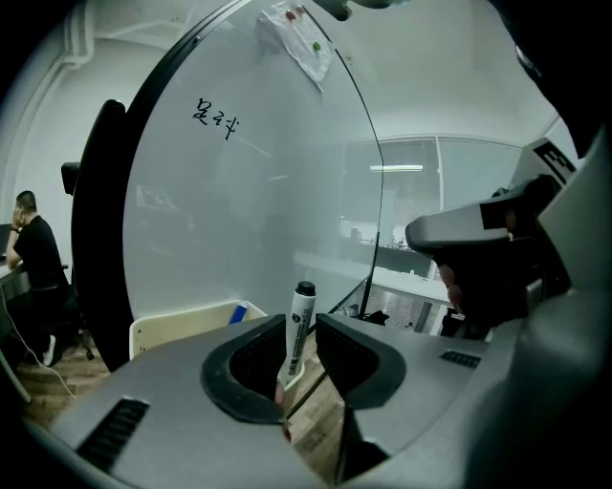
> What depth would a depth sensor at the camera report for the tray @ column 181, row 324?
approx. 0.102 m
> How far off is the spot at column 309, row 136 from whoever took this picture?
approx. 0.219 m
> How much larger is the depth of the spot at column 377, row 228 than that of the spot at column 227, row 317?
approx. 0.829 m
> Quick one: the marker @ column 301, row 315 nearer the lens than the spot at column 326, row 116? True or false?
true
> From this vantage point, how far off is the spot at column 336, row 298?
approx. 0.450 m
